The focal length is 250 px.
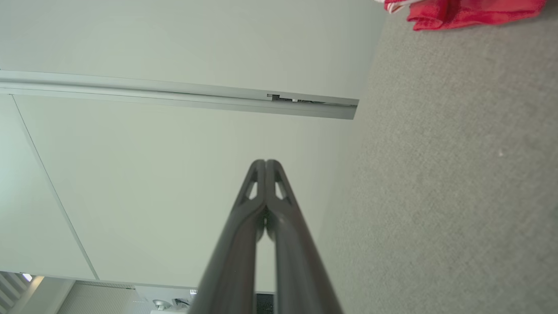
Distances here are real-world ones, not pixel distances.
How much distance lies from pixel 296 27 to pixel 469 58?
1.600ft

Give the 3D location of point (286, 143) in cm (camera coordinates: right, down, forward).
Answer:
(2.2, -4.3, 78.2)

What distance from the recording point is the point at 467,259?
0.167 metres

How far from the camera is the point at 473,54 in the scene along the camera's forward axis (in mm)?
171

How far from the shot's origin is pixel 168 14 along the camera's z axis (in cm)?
56.5

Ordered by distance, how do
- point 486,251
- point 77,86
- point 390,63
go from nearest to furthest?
point 486,251, point 390,63, point 77,86

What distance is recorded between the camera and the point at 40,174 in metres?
0.823

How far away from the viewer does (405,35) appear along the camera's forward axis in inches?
10.58

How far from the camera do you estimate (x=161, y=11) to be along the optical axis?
0.562m

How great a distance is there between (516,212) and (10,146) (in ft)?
3.906

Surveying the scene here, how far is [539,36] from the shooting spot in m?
0.129

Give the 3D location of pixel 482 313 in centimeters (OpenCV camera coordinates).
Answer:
(12.7, 9.8, 15.4)

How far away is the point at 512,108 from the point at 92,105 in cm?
87.8

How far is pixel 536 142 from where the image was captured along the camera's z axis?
5.10 inches

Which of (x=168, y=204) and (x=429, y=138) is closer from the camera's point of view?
(x=429, y=138)

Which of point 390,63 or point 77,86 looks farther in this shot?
point 77,86

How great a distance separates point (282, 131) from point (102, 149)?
588mm

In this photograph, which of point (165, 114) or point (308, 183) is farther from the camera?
point (308, 183)

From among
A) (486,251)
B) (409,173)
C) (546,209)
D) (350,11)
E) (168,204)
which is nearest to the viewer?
(546,209)

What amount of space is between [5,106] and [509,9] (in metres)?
1.090

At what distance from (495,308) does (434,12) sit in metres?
0.198

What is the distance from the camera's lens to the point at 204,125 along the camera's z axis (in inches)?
29.06

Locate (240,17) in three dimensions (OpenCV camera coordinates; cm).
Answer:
(-9.1, -32.8, 57.3)
